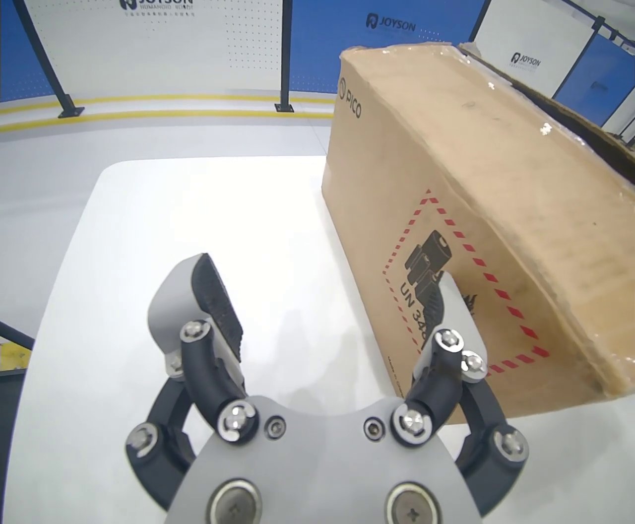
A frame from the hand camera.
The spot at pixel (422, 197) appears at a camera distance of 0.140 m.
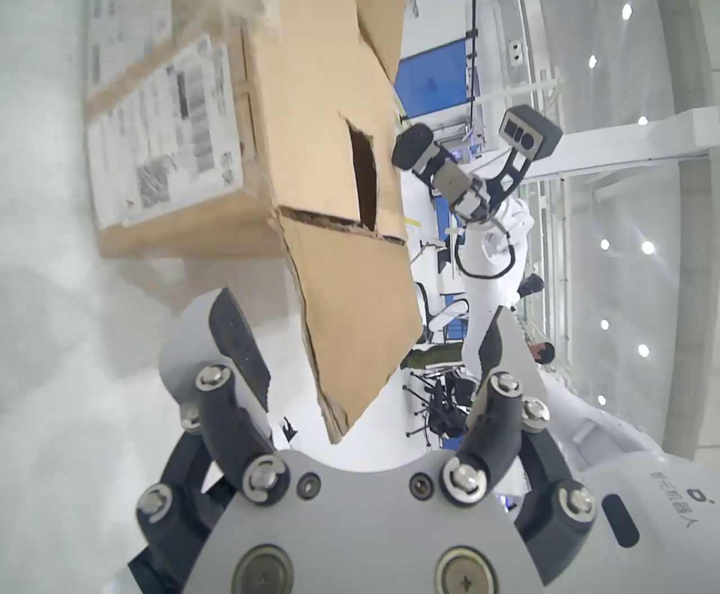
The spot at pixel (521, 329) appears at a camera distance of 0.105 m.
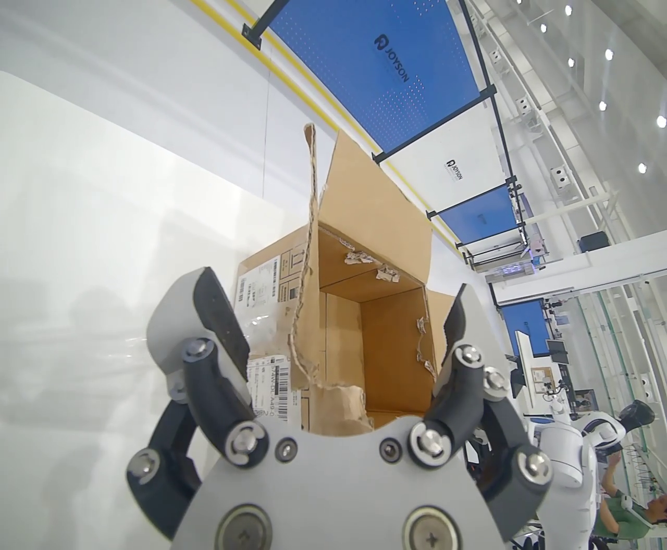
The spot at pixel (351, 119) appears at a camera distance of 2.219 m.
